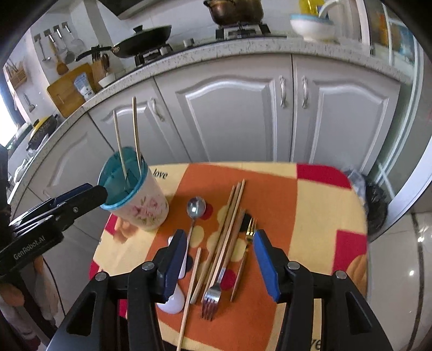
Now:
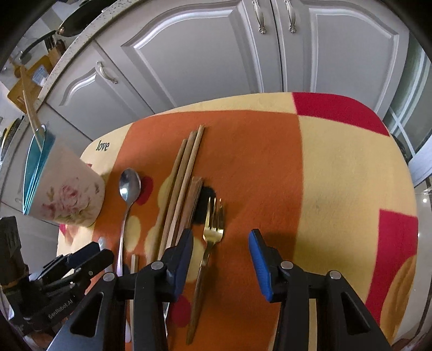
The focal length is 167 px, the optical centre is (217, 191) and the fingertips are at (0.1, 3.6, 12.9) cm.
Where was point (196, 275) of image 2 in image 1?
[241, 257]
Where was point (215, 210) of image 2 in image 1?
[252, 225]
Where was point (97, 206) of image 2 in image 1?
[164, 217]
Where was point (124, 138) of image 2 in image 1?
[183, 174]
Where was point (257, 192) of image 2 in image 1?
[272, 219]
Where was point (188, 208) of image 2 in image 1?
[237, 224]
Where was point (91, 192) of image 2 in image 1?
[163, 206]
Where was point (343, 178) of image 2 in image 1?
[318, 216]
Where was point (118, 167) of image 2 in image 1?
[181, 193]
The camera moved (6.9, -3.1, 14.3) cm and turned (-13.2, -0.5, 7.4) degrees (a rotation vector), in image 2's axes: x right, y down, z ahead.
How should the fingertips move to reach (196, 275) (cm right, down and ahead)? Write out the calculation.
In image 1: (241, 257)
Lens distortion: large, but it has little effect on this depth
Corrected for the turn = (241, 257) rotated by (13.2, 0.5, -7.4) degrees = (246, 212)
Disparity in y = 212 − 275 = -63 px
Pixels from centre = 212 − 191 = 21 px
Depth = (focal length × move down − pixels from centre × move ahead) ÷ disparity = (167 × (-3.1) − 21 × 14.3) ÷ (-63) = (-517.7 − 300.3) ÷ (-63) = -818 ÷ (-63) = 13.0 cm
Right of the camera ≈ -1.8 cm
Down from the camera ≈ 7.2 cm
From the fingertips = (right, down, depth) − fingertips = (-1.8, 7.2, 13.0) − (0.1, 3.6, 12.9) = (-1.9, 3.6, 0.1) cm
Would closing now pinch that exact spot? no
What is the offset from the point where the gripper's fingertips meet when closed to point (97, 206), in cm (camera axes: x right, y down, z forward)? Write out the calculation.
In image 1: (164, 217)
Lens distortion: too large to triangulate
Estimated depth ≈ 19.6 cm
Right of the camera ≈ -17.4 cm
Down from the camera ≈ 2.1 cm
From the fingertips = (right, down, depth) − fingertips = (-17.4, 2.1, 19.6) − (0.1, 3.6, 12.9) = (-17.5, -1.5, 6.7) cm
Would closing now pinch that exact spot? no
